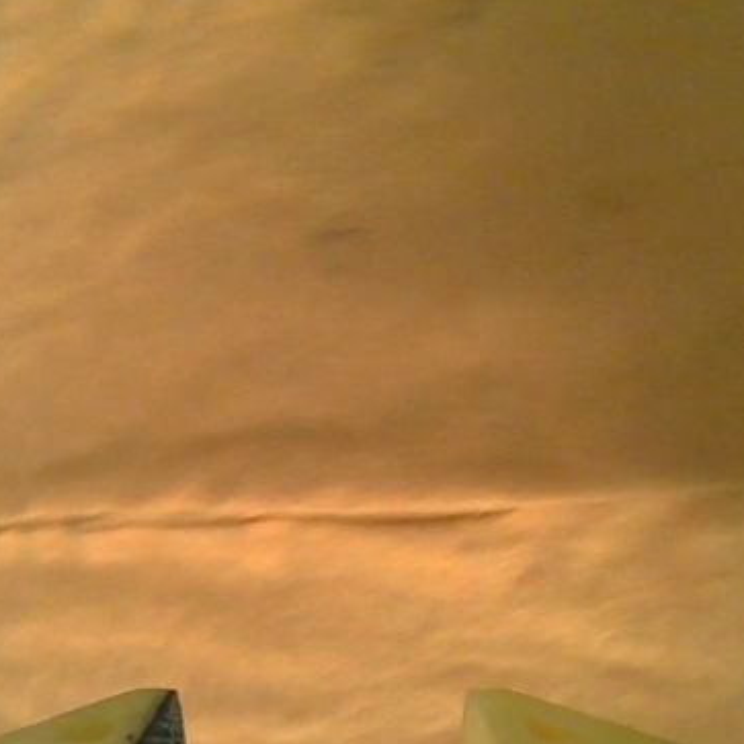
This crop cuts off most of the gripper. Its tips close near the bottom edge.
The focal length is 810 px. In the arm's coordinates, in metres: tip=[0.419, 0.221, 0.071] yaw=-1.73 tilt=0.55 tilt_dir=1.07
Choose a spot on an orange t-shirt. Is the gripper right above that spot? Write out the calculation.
Orange t-shirt: at (337, 335)
Where the gripper would land: (474, 559)
Error right in the image ≈ -0.025 m
Error up in the image ≈ 0.036 m
Image right, in the arm's axes = (cos(yaw), sin(yaw)) = (cos(-1.73), sin(-1.73)) = (-0.159, -0.987)
Image up, in the arm's axes = (-sin(yaw), cos(yaw)) = (0.987, -0.159)
Move = error right × image right + error up × image up = -0.025 × (-0.159, -0.987) + 0.036 × (0.987, -0.159) = (0.040, 0.019) m
Target = tip + move = (0.419, 0.221) + (0.040, 0.019) = (0.459, 0.240) m
Length of the move = √(0.040² + 0.019²) = 0.044 m
Lined up (within 0.02 m)? 0.044 ≥ 0.02, so no
